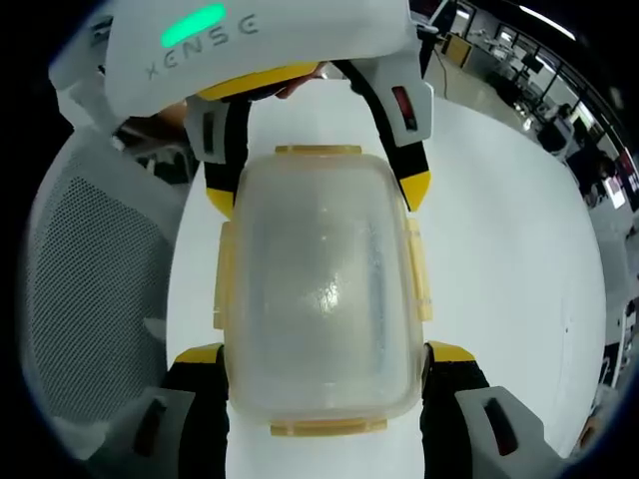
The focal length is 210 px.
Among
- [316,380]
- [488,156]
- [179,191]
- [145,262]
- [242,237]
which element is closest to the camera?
[316,380]

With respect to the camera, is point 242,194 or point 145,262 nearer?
point 242,194

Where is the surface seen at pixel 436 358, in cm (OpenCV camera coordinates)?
(5.6, 5.5, 8.2)

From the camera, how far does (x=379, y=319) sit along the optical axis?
0.375 feet

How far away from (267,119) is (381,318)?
0.29 metres

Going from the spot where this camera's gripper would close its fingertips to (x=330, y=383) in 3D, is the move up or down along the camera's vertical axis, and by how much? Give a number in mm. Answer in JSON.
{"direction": "down", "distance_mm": 22}

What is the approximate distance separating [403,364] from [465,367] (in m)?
0.04

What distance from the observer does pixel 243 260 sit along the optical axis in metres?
0.12

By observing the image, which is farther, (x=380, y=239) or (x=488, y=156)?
(x=488, y=156)

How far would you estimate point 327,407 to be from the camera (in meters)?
0.09

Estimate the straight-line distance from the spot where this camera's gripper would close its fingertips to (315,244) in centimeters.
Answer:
5.8

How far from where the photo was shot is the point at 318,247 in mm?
127

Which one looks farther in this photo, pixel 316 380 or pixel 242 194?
pixel 242 194

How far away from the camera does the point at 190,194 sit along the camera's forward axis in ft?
0.69

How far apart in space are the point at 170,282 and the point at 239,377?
0.459ft

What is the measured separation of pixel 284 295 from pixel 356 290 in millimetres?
42

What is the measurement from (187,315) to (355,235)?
17.0 cm

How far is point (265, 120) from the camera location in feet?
0.84

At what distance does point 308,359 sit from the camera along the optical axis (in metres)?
0.10

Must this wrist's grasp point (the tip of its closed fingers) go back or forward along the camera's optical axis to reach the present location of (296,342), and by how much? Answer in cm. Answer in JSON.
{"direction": "back", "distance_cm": 1.9}

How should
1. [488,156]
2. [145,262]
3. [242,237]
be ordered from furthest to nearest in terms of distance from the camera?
[488,156], [145,262], [242,237]

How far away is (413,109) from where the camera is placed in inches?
3.01

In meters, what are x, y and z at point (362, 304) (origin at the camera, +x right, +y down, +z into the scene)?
(0.023, 0.034, 0.117)

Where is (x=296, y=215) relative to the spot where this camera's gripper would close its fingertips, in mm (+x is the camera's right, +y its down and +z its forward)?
(-28, -75, 5)

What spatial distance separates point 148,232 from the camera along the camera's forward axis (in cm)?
17.3

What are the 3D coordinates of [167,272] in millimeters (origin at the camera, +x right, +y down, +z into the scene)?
(-175, 30, 190)

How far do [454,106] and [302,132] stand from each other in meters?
0.36
